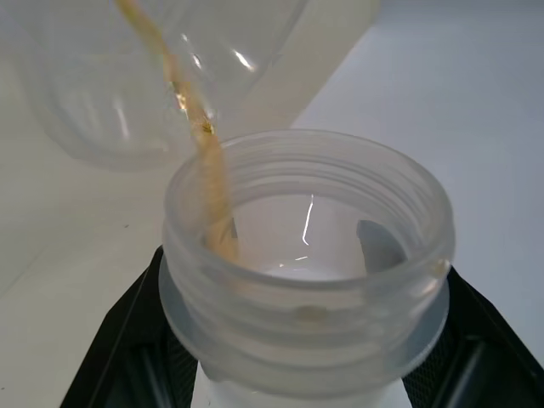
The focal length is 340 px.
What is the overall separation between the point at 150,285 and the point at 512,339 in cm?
7.1

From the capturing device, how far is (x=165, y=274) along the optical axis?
7.0cm

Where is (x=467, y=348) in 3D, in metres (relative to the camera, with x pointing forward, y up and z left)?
(0.063, -0.028, -0.038)

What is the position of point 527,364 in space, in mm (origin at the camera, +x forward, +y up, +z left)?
(59, -29, -46)

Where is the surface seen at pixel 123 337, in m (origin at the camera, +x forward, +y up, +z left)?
(0.060, -0.024, 0.026)

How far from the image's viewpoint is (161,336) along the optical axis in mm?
61

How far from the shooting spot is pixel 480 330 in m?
0.064

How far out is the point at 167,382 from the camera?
0.212 feet

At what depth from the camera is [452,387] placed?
0.210ft

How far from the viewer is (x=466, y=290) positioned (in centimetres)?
7.2

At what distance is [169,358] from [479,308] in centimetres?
6.3

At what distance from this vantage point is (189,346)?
0.211ft

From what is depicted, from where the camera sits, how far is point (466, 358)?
63mm

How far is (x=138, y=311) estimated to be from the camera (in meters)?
0.064
